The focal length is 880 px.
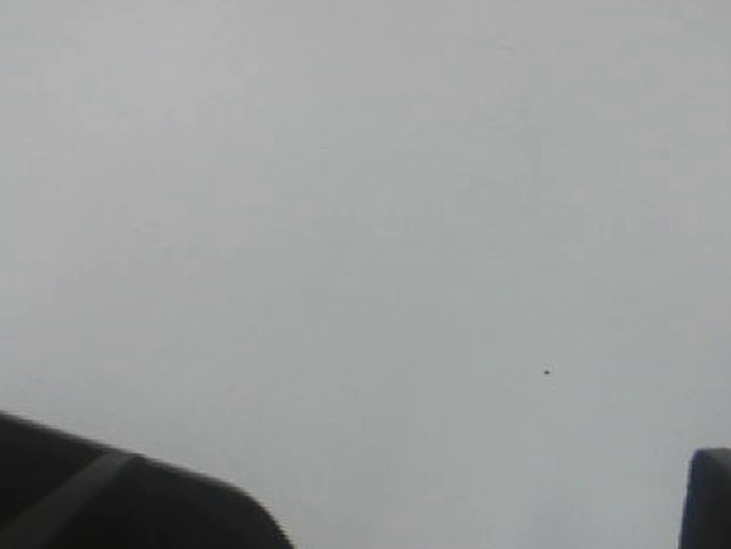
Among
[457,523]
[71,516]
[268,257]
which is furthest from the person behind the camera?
[268,257]

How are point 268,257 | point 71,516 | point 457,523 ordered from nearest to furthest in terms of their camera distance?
1. point 71,516
2. point 457,523
3. point 268,257

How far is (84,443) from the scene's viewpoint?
351mm

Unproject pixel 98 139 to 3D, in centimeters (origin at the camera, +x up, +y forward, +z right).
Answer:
(6.1, 41.2, -12.1)

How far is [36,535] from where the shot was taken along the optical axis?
0.10 m

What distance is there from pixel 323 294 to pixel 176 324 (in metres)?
0.06

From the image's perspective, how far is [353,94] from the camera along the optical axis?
409 millimetres

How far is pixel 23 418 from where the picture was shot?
357mm

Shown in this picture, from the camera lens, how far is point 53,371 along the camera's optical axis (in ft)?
1.20

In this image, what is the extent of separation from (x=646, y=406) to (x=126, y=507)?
0.867ft

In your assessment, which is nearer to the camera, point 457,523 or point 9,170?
point 457,523

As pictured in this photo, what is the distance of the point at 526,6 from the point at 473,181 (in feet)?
0.33

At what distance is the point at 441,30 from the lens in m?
0.42

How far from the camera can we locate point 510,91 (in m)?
0.40

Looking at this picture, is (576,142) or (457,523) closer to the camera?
(457,523)

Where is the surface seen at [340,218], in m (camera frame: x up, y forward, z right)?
(0.024, 0.383, -0.011)

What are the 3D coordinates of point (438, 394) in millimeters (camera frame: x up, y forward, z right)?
(-47, 345, 28)

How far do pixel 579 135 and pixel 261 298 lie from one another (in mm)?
157

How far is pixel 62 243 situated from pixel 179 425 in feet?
0.33

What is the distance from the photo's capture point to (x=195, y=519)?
33.3 centimetres

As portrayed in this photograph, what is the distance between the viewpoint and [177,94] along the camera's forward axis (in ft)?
1.37

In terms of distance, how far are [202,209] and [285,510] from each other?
0.14 m
